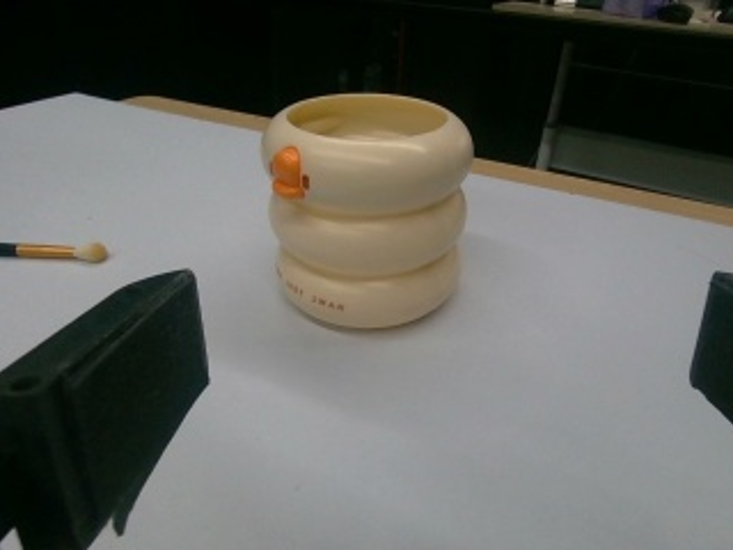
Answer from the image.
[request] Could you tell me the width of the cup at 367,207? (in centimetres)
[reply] 10
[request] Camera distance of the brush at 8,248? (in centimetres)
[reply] 30
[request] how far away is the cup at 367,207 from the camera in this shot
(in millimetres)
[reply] 215
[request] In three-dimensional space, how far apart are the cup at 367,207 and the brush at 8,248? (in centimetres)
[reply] 24
